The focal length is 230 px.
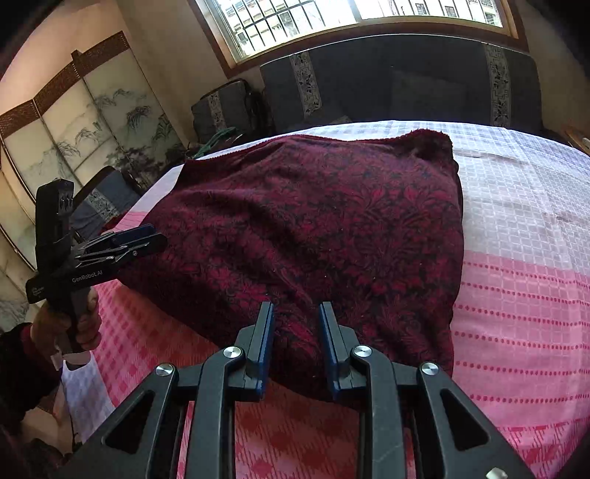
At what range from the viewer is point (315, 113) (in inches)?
42.69

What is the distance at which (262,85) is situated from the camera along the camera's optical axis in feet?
4.13

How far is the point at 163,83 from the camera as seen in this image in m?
1.36

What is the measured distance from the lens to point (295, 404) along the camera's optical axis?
113 millimetres

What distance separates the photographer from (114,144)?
1.30m

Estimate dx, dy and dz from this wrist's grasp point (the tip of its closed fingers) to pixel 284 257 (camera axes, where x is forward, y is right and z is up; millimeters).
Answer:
(21, -8, 32)

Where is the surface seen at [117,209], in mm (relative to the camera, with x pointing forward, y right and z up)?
(1206, -1221, 282)

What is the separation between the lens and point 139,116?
136.4 cm

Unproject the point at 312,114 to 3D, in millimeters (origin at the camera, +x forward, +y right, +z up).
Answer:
(1094, 103, 755)

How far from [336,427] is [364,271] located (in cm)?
9.4

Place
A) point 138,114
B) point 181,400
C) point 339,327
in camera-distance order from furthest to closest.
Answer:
1. point 138,114
2. point 339,327
3. point 181,400

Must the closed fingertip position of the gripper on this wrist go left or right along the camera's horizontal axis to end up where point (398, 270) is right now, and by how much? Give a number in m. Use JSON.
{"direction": "right", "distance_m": 0.061}

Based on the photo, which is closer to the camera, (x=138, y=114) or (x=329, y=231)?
(x=329, y=231)

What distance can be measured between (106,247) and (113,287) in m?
0.19

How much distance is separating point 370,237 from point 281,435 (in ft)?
0.44

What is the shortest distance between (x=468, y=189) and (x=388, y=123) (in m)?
0.23

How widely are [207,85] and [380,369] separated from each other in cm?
202.6

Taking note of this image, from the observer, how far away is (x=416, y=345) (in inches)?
3.87

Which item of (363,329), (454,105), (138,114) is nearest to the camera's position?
(363,329)

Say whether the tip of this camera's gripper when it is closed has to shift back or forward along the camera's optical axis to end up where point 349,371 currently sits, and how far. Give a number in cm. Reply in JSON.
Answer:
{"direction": "back", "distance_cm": 5.9}

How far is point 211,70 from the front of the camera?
1.25 meters

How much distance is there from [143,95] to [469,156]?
2.24m

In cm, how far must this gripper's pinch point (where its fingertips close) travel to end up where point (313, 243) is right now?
4.6

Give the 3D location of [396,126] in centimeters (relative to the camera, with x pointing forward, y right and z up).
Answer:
(31.8, 17.5, 21.1)

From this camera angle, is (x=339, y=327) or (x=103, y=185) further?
(x=103, y=185)

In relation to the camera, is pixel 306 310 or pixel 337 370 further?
pixel 306 310

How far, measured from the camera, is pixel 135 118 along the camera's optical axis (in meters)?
1.34
